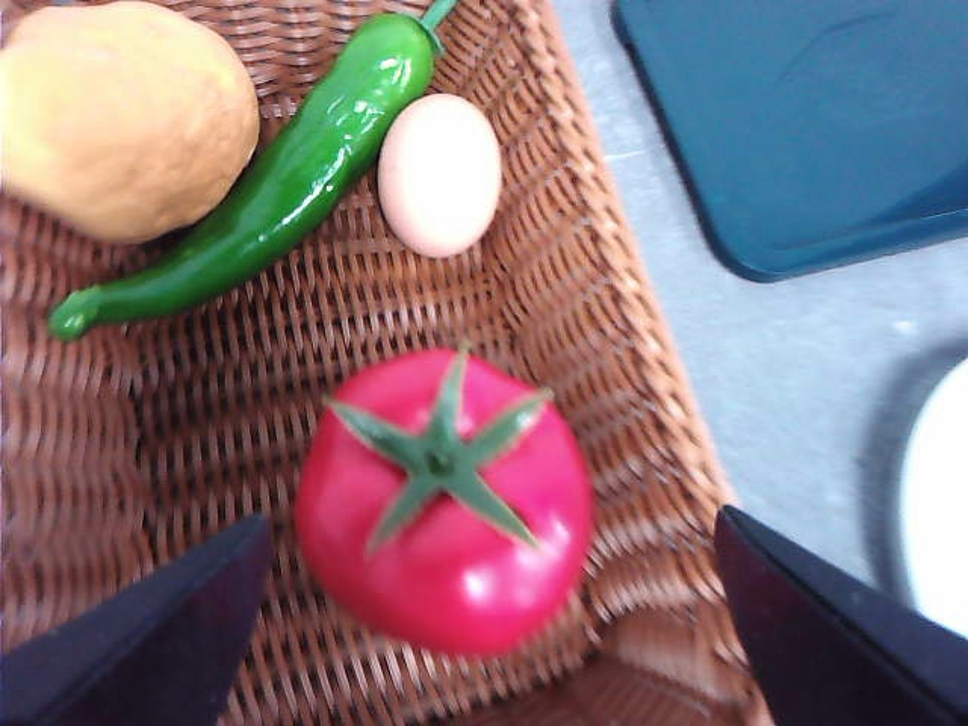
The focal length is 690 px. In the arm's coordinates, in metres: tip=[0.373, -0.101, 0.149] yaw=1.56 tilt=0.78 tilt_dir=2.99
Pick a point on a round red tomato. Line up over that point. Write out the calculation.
Round red tomato: pixel (442, 507)
Where the gripper would land: (474, 563)
Offset right in the picture ~ -0.007 m
Offset up in the picture ~ 0.013 m
Picture right, in the arm's axes = (cos(yaw), sin(yaw)) = (cos(1.56), sin(1.56)) = (0.011, 1.000)
Picture up, in the arm's axes = (-sin(yaw), cos(yaw)) = (-1.000, 0.011)
Move = offset right * picture right + offset up * picture up = -0.007 * (0.011, 1.000) + 0.013 * (-1.000, 0.011) = (-0.013, -0.007) m
Goal = tip + move = (0.373, -0.101) + (-0.013, -0.007) = (0.360, -0.108) m
Length of the move = sqrt((-0.013)**2 + (-0.007)**2) = 0.015 m
Lined up already (within 0.02 m)? 0.015 < 0.02, so yes
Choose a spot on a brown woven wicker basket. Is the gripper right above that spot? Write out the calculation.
Brown woven wicker basket: pixel (605, 324)
Where the gripper would land: (474, 563)
Offset right in the picture ~ 0.044 m
Offset up in the picture ~ 0.077 m
Picture right, in the arm's axes = (cos(yaw), sin(yaw)) = (cos(1.56), sin(1.56)) = (0.011, 1.000)
Picture up, in the arm's axes = (-sin(yaw), cos(yaw)) = (-1.000, 0.011)
Move = offset right * picture right + offset up * picture up = 0.044 * (0.011, 1.000) + 0.077 * (-1.000, 0.011) = (-0.077, 0.045) m
Goal = tip + move = (0.373, -0.101) + (-0.077, 0.045) = (0.296, -0.056) m
Length of the move = sqrt((-0.077)**2 + 0.045**2) = 0.089 m
Lined up (within 0.02 m)? 0.089 >= 0.02, so no
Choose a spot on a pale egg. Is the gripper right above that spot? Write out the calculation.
Pale egg: pixel (440, 173)
Where the gripper would land: (474, 563)
Offset right in the picture ~ -0.010 m
Offset up in the picture ~ 0.131 m
Picture right, in the arm's axes = (cos(yaw), sin(yaw)) = (cos(1.56), sin(1.56)) = (0.011, 1.000)
Picture up, in the arm's axes = (-sin(yaw), cos(yaw)) = (-1.000, 0.011)
Move = offset right * picture right + offset up * picture up = -0.010 * (0.011, 1.000) + 0.131 * (-1.000, 0.011) = (-0.131, -0.009) m
Goal = tip + move = (0.373, -0.101) + (-0.131, -0.009) = (0.242, -0.110) m
Length of the move = sqrt((-0.131)**2 + (-0.009)**2) = 0.131 m
Lined up (within 0.02 m)? 0.131 >= 0.02, so no
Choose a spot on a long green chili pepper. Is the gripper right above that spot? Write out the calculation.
Long green chili pepper: pixel (265, 188)
Where the gripper would land: (474, 563)
Offset right in the picture ~ -0.068 m
Offset up in the picture ~ 0.127 m
Picture right, in the arm's axes = (cos(yaw), sin(yaw)) = (cos(1.56), sin(1.56)) = (0.011, 1.000)
Picture up, in the arm's axes = (-sin(yaw), cos(yaw)) = (-1.000, 0.011)
Move = offset right * picture right + offset up * picture up = -0.068 * (0.011, 1.000) + 0.127 * (-1.000, 0.011) = (-0.128, -0.067) m
Goal = tip + move = (0.373, -0.101) + (-0.128, -0.067) = (0.245, -0.168) m
Length of the move = sqrt((-0.128)**2 + (-0.067)**2) = 0.144 m
Lined up (within 0.02 m)? 0.144 >= 0.02, so no
